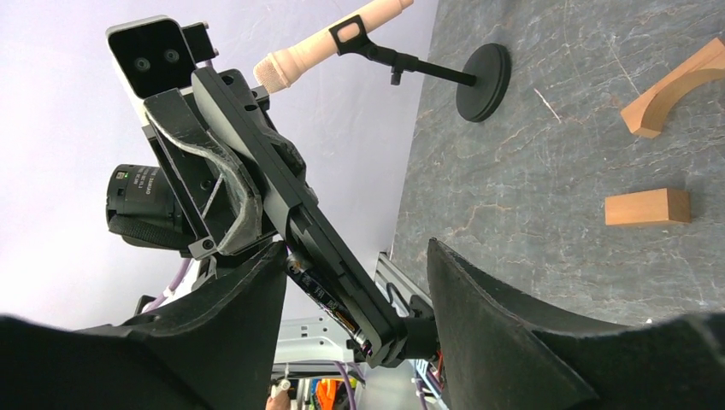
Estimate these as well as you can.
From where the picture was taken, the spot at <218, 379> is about 76mm away.
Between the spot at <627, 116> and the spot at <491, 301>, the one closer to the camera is the spot at <491, 301>.
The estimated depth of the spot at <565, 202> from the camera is 388mm.
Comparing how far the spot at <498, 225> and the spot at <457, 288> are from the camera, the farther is the spot at <498, 225>.
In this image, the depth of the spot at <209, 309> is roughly 80mm.
